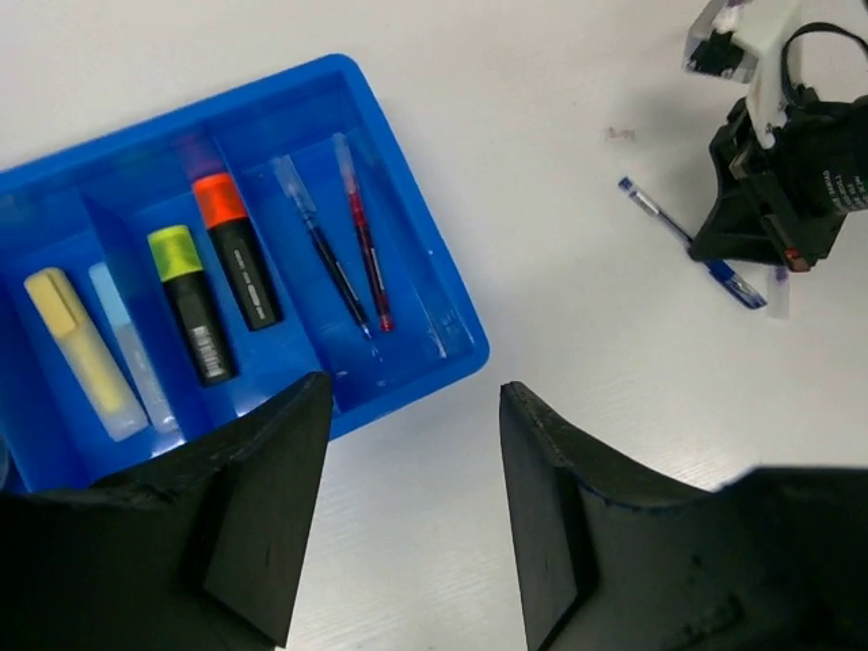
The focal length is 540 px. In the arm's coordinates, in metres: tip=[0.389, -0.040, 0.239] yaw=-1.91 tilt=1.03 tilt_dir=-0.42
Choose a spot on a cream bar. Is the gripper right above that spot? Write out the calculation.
Cream bar: pixel (82, 339)
Spot straight below the gripper: (389, 398)
Gap right in the image ≈ -0.188 m
Gap up in the image ≈ 0.037 m
Image right, in the arm's axes = (cos(yaw), sin(yaw)) = (cos(-1.91), sin(-1.91)) = (-0.333, -0.943)
Image up, in the arm's axes = (-sin(yaw), cos(yaw)) = (0.943, -0.333)
Move = gap right × image right + gap up × image up = -0.188 × (-0.333, -0.943) + 0.037 × (0.943, -0.333) = (0.097, 0.165) m
New position = tip + move = (0.389, -0.040) + (0.097, 0.165) = (0.486, 0.125) m
Distance to move = √(0.097² + 0.165²) = 0.191 m
Lined up (within 0.02 m)? 0.191 ≥ 0.02, so no
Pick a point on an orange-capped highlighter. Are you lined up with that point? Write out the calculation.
Orange-capped highlighter: pixel (238, 251)
Spot straight below the gripper: (389, 398)
Gap right in the image ≈ -0.096 m
Gap up in the image ≈ 0.095 m
Image right, in the arm's axes = (cos(yaw), sin(yaw)) = (cos(-1.91), sin(-1.91)) = (-0.333, -0.943)
Image up, in the arm's axes = (-sin(yaw), cos(yaw)) = (0.943, -0.333)
Move = gap right × image right + gap up × image up = -0.096 × (-0.333, -0.943) + 0.095 × (0.943, -0.333) = (0.122, 0.059) m
New position = tip + move = (0.389, -0.040) + (0.122, 0.059) = (0.511, 0.019) m
Distance to move = √(0.122² + 0.059²) = 0.136 m
Lined up (within 0.02 m)? 0.136 ≥ 0.02, so no
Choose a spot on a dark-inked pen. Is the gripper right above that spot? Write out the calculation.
Dark-inked pen: pixel (326, 258)
Spot straight below the gripper: (389, 398)
Gap right in the image ≈ -0.040 m
Gap up in the image ≈ 0.096 m
Image right, in the arm's axes = (cos(yaw), sin(yaw)) = (cos(-1.91), sin(-1.91)) = (-0.333, -0.943)
Image up, in the arm's axes = (-sin(yaw), cos(yaw)) = (0.943, -0.333)
Move = gap right × image right + gap up × image up = -0.040 × (-0.333, -0.943) + 0.096 × (0.943, -0.333) = (0.104, 0.006) m
New position = tip + move = (0.389, -0.040) + (0.104, 0.006) = (0.493, -0.034) m
Distance to move = √(0.104² + 0.006²) = 0.104 m
Lined up (within 0.02 m)? 0.104 ≥ 0.02, so no
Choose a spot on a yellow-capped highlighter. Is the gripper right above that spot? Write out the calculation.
Yellow-capped highlighter: pixel (190, 301)
Spot straight below the gripper: (389, 398)
Gap right in the image ≈ -0.124 m
Gap up in the image ≈ 0.061 m
Image right, in the arm's axes = (cos(yaw), sin(yaw)) = (cos(-1.91), sin(-1.91)) = (-0.333, -0.943)
Image up, in the arm's axes = (-sin(yaw), cos(yaw)) = (0.943, -0.333)
Move = gap right × image right + gap up × image up = -0.124 × (-0.333, -0.943) + 0.061 × (0.943, -0.333) = (0.099, 0.097) m
New position = tip + move = (0.389, -0.040) + (0.099, 0.097) = (0.488, 0.057) m
Distance to move = √(0.099² + 0.097²) = 0.139 m
Lined up (within 0.02 m)? 0.139 ≥ 0.02, so no
